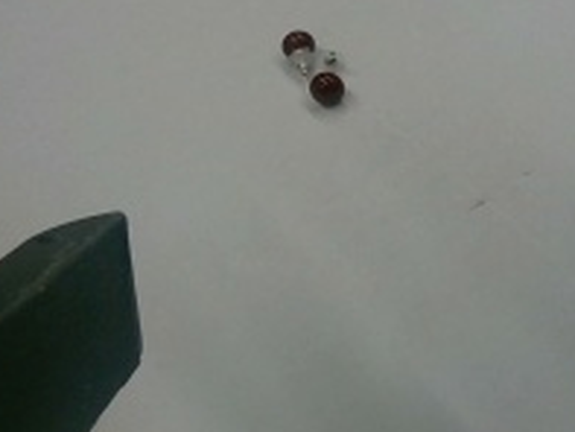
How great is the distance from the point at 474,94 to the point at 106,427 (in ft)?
0.48

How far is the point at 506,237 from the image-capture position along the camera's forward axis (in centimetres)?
17.6

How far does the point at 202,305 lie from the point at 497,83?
0.12 metres

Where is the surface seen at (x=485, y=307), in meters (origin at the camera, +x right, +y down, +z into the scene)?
(0.054, 0.025, 0.168)

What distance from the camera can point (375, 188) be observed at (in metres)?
0.19

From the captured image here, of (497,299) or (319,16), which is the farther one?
(319,16)

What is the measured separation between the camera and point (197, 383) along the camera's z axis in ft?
0.58

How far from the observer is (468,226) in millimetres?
180

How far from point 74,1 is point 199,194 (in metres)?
0.11

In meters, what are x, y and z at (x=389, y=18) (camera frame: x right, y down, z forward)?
(0.038, -0.072, 0.227)

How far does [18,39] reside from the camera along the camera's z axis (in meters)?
0.26

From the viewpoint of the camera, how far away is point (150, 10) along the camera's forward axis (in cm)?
25.3

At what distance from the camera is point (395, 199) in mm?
190

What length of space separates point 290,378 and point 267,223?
0.05 metres

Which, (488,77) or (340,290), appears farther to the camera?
(488,77)

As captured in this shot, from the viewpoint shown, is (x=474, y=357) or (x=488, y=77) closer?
(x=474, y=357)

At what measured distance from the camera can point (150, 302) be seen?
0.19 meters

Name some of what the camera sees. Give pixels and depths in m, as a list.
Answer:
- beads (328, 91): 0.207 m
